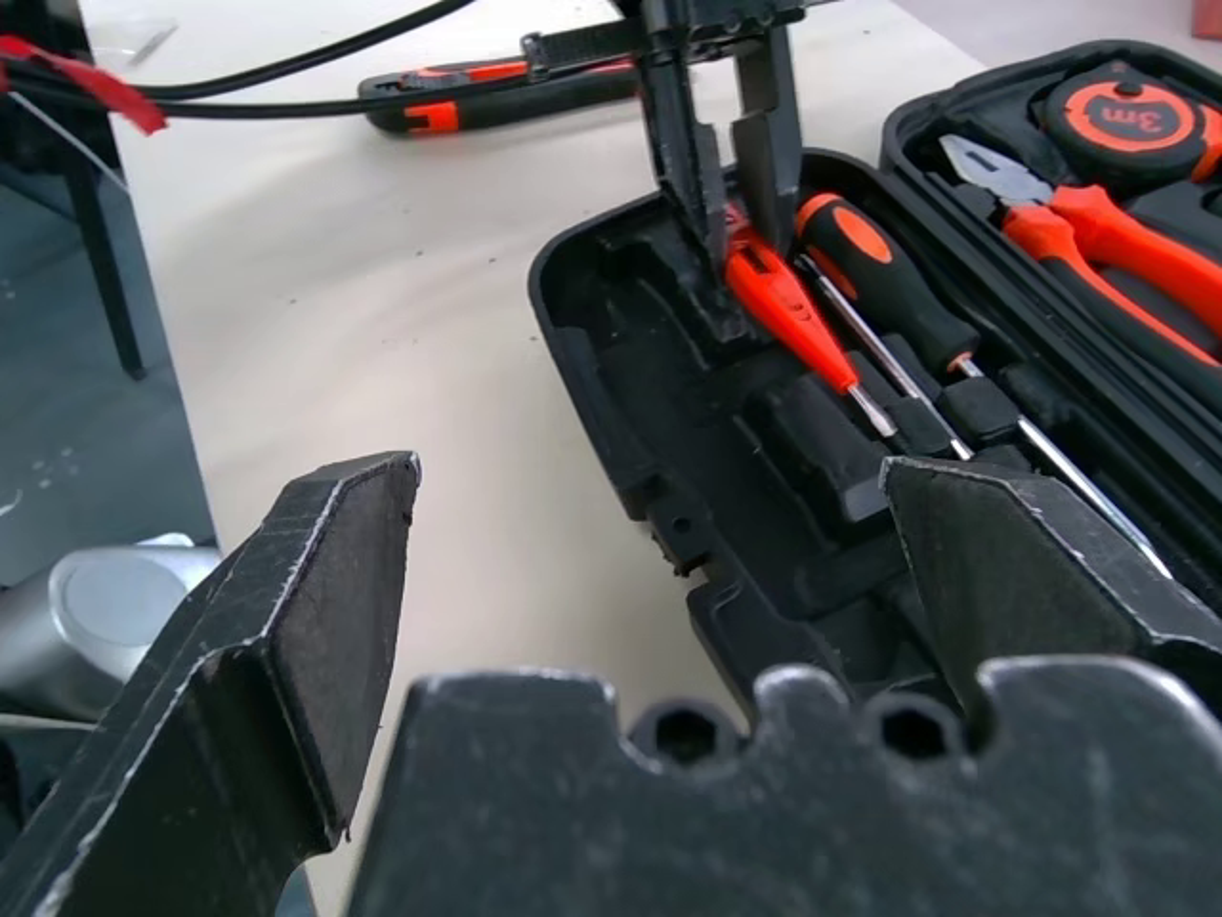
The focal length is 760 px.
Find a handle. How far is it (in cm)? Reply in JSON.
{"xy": [846, 243], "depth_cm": 26.2}
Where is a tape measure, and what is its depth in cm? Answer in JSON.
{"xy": [1121, 128], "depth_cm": 28.3}
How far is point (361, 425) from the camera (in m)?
0.26
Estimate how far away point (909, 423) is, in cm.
22.4
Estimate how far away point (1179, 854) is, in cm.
4.0
